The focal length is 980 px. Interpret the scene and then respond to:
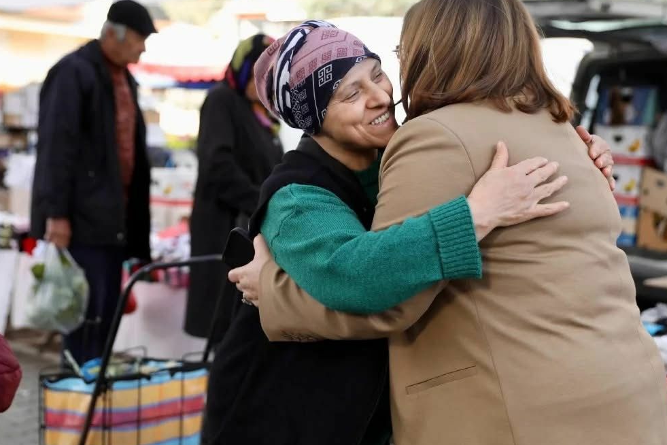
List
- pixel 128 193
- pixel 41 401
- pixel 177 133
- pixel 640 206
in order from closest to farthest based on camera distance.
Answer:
pixel 41 401
pixel 128 193
pixel 640 206
pixel 177 133

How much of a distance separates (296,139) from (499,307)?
21.4 ft

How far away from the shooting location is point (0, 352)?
8.52 feet

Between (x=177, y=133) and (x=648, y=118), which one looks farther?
(x=177, y=133)

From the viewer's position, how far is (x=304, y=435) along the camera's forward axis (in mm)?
1876

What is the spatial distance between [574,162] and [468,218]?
0.28 m

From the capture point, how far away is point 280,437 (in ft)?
6.27

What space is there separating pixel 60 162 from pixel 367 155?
281 centimetres

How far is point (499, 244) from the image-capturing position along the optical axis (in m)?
1.69

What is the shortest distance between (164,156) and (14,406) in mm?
6022

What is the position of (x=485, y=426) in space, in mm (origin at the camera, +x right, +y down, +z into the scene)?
(260, 350, 1668)

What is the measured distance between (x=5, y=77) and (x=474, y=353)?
2942 cm

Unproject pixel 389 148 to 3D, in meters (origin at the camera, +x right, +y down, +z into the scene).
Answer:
(0.10, -0.13, 1.74)

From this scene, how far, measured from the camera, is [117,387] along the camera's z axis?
11.3 ft

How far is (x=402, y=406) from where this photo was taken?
5.82 feet

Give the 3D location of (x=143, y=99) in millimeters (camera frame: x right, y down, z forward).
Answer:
(-3376, -2185, 17394)

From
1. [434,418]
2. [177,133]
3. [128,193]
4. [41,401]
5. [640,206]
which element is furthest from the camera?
[177,133]

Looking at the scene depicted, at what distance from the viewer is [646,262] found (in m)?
6.20

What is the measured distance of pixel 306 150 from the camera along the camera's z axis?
196 centimetres

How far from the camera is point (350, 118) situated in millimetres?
1937

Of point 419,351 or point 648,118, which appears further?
point 648,118

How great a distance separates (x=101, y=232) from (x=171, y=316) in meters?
1.58
